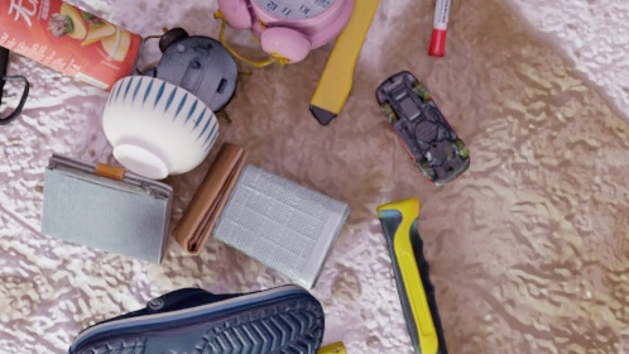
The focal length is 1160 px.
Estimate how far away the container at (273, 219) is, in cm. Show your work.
Endpoints: (226, 199), (330, 250)
Physical size ≈ 11.4 cm
Size in the image = √((330 − 226)² + (250 − 199)²) = 116 px
Depth = focal length × physical size ÷ size in the image = 1160 × 11.4 ÷ 116 = 114.0 cm
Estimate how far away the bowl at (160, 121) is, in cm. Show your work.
Endpoints: (102, 127), (219, 127)
Physical size ≈ 11.6 cm
Size in the image = 219 − 102 = 117 px
Depth = focal length × physical size ÷ size in the image = 1160 × 11.6 ÷ 117 = 115.0 cm
